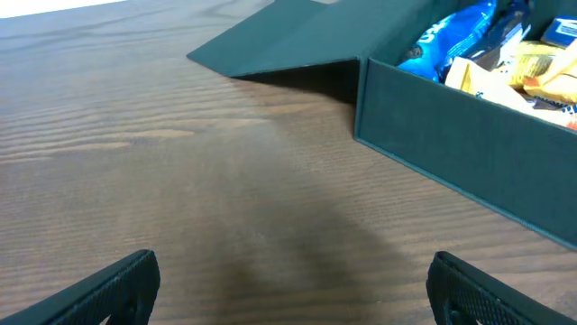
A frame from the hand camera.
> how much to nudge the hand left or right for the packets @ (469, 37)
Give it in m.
I'd say 0.158 m to the right.
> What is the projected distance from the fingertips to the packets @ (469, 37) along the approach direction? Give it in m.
Something like 0.208 m.
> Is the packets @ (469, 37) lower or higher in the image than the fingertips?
In the image, the packets @ (469, 37) appears higher than the fingertips.
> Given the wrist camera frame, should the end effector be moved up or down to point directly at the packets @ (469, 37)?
The answer is up.
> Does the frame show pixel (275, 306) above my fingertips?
No.
